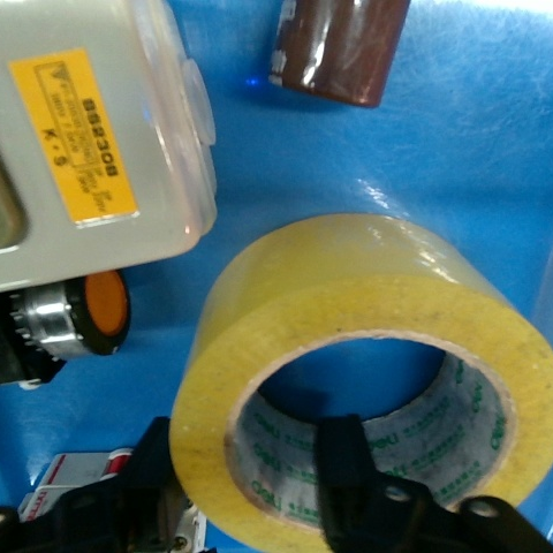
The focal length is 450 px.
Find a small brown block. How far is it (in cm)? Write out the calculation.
Location: (332, 52)
Edges: (278, 29), (393, 55)
Apparent size = sqrt((393 - 278)^2 + (55 - 29)^2) = 118 px
Physical size ≈ 2.8 cm
Depth = focal length * physical size / apparent size = 450 * 2.8 / 118 = 10.7 cm
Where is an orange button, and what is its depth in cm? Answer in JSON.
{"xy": [106, 303], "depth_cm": 13.5}
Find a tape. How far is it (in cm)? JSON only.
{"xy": [373, 346], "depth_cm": 16.8}
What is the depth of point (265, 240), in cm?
14.3
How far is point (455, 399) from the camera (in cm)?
15.2
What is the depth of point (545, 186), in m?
0.144
